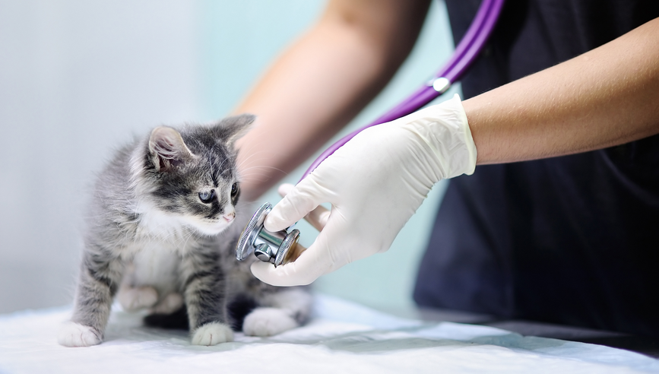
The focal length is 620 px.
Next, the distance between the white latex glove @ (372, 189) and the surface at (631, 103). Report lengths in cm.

Approx. 17.4 centimeters

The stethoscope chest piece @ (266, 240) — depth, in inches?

Approx. 16.5 inches

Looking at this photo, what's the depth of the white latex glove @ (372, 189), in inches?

Approx. 16.3 inches

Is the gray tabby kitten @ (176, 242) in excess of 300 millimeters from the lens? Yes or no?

Yes

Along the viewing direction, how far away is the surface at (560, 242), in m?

Approx. 0.567 meters

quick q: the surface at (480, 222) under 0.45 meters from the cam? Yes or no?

No

